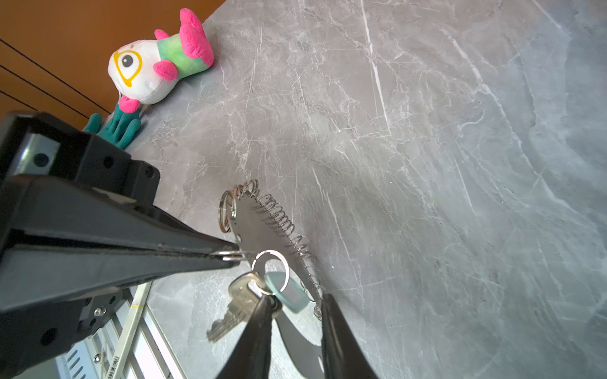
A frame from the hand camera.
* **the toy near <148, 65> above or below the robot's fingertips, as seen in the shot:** above
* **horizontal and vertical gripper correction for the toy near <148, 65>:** 25.9 centimetres left, 9.7 centimetres up
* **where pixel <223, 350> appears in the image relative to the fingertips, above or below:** below
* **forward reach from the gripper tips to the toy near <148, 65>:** 34.9 centimetres
